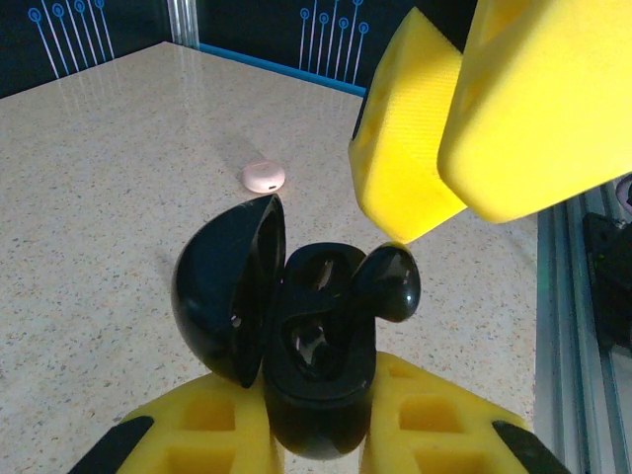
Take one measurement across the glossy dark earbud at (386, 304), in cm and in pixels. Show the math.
Actual span ~ 1.2 cm
Endpoints: (350, 285), (409, 316)
Span in pixels = sqrt((409 - 350)**2 + (316 - 285)**2) = 67 px
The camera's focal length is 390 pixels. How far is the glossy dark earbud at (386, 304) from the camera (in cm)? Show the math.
Depth = focal length * actual span / span in pixels = 390 * 1.2 / 67 = 7.0 cm
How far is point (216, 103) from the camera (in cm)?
57.9
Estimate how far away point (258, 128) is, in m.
0.535
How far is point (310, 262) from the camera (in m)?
0.089
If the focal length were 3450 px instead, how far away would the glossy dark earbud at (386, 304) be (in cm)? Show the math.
Depth = focal length * actual span / span in pixels = 3450 * 1.2 / 67 = 61.8 cm
